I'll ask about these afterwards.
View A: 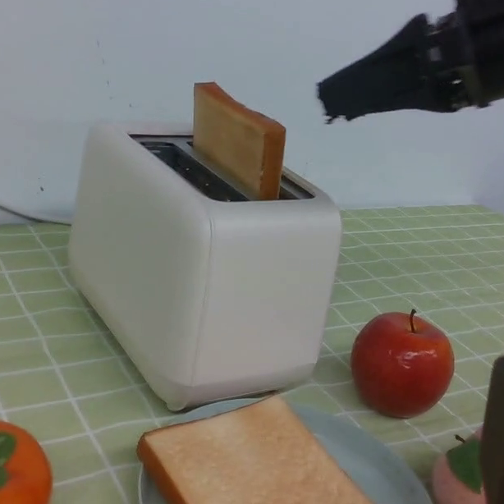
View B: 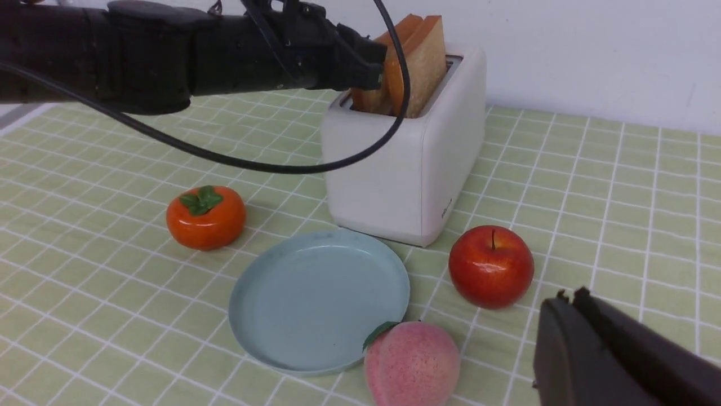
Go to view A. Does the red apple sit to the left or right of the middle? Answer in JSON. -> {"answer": "right"}
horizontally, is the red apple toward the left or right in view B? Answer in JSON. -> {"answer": "right"}
